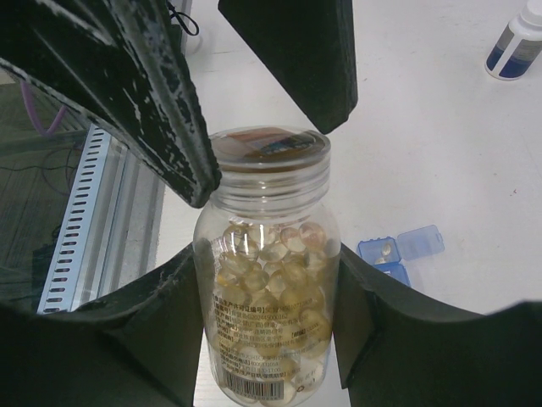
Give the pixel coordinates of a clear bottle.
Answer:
(267, 281)

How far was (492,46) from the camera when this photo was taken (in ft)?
1.57

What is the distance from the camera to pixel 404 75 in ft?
1.53

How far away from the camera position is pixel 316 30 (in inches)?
3.91

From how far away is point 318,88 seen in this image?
109mm

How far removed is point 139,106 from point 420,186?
373 millimetres

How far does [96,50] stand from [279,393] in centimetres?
11.8

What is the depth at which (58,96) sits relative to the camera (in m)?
0.08

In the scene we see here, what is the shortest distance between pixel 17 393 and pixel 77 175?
0.46 m

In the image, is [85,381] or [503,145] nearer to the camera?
[85,381]

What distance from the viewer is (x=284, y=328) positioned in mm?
104

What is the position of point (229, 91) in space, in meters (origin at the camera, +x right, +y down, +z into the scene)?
(-0.063, -0.165, 0.478)

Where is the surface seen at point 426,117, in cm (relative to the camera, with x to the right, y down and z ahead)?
(20.1, -11.6, 42.8)

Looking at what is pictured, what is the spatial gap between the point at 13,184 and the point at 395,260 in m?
1.13

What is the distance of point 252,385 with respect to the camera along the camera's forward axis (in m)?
0.12

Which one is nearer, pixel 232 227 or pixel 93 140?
pixel 232 227

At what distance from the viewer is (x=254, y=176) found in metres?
0.09

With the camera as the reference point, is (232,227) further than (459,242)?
No
